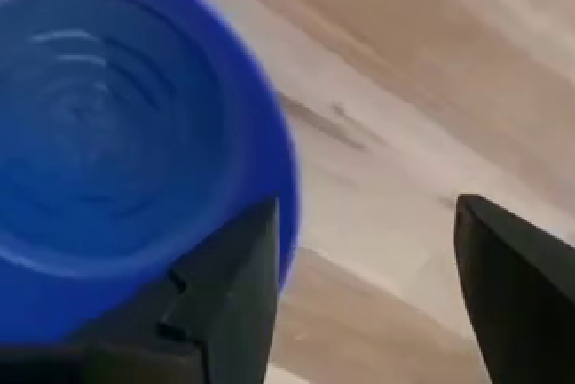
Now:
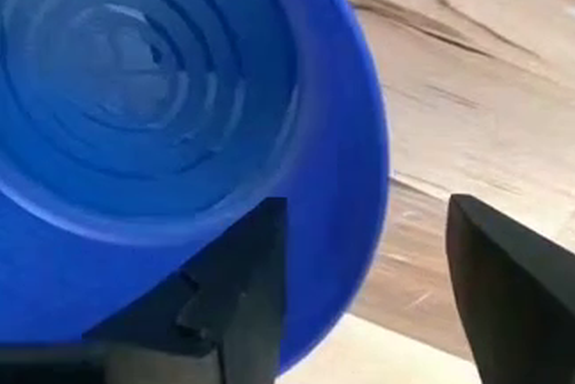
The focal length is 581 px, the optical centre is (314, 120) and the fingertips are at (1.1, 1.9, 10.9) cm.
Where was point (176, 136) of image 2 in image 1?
[124, 189]
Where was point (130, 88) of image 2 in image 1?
[88, 146]
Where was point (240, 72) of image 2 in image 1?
[181, 134]
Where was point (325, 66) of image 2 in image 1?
[251, 135]
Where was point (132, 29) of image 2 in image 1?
[96, 97]
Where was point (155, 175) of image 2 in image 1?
[102, 222]
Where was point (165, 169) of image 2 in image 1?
[112, 218]
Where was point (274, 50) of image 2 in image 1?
[212, 120]
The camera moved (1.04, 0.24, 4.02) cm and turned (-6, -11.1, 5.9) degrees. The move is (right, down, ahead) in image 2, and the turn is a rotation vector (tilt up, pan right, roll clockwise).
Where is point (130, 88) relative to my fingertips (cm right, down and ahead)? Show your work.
In image 1: (88, 146)
Lens distortion: small
Corrected for the turn = (88, 146) rotated by (6, 11.1, -5.9) degrees = (211, 102)
Disparity in x = 211 - 130 = 81 px
Pixels from centre = 211 - 314 = -103 px
Depth = (focal length * move right - pixels from centre * move ahead) / disparity = (581 * 1.04 - (-103) * 4.02) / 81 = (604.24 - (-414.06)) / 81 = 1018.3 / 81 = 12.6 cm
Right of the camera = (x - centre x) * depth / focal length = (130 - 314) * 12.6 / 581 = -4.0 cm
Down from the camera = (y - centre y) * depth / focal length = (88 - 120) * 12.6 / 581 = -0.7 cm
Offset = (right, down, depth) - fingertips = (-4.0, -0.7, 12.6) - (1.1, 1.9, 10.9) = (-5.1, -2.6, 1.7) cm
Would the fingertips close on that exact spot? no
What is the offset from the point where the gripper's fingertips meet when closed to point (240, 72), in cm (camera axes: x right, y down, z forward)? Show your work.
In image 1: (181, 134)
Lens distortion: small
Corrected for the turn = (181, 134) rotated by (6, 11.1, -5.9) degrees = (295, 81)
Disparity in x = 295 - 240 = 55 px
Pixels from centre = 295 - 314 = -19 px
Depth = (focal length * move right - pixels from centre * move ahead) / disparity = (581 * 1.04 - (-19) * 4.02) / 55 = (604.24 - (-76.38)) / 55 = 680.62 / 55 = 12.4 cm
Right of the camera = (x - centre x) * depth / focal length = (240 - 314) * 12.4 / 581 = -1.6 cm
Down from the camera = (y - centre y) * depth / focal length = (72 - 120) * 12.4 / 581 = -1.0 cm
Offset = (right, down, depth) - fingertips = (-1.6, -1.0, 12.4) - (1.1, 1.9, 10.9) = (-2.7, -2.9, 1.5) cm
Would the fingertips close on that exact spot? no
